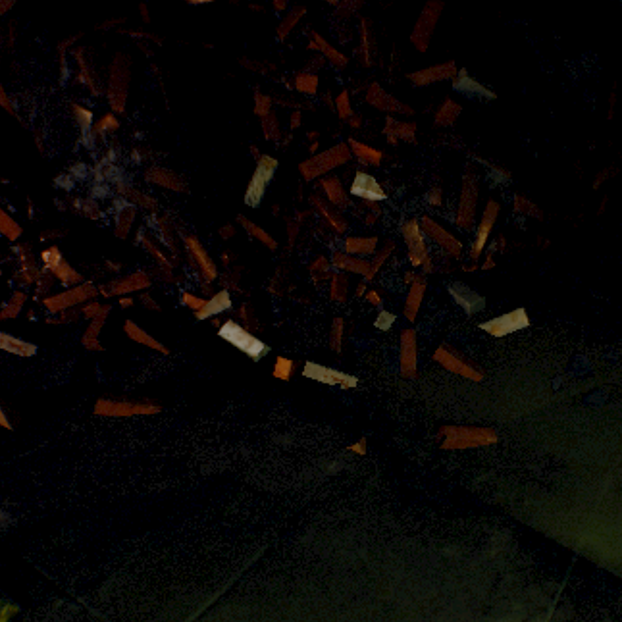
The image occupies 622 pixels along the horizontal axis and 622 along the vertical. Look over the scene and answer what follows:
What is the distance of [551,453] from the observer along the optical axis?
314 cm

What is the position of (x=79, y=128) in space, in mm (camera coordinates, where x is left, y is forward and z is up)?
(1223, 3819, 992)

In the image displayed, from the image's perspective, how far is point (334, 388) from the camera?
3.56 m

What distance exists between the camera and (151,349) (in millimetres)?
3811

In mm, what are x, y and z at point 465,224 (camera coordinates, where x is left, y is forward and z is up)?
(-992, 3784, 528)

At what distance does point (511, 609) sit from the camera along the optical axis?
2563 millimetres

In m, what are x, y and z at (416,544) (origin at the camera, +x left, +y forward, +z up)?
(-0.52, 2.83, -1.12)

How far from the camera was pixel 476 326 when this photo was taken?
12.3ft

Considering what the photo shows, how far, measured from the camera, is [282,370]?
11.8 feet

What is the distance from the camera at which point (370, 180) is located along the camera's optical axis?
12.6 ft

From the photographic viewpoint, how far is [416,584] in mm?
2685

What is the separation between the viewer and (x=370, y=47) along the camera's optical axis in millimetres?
3745
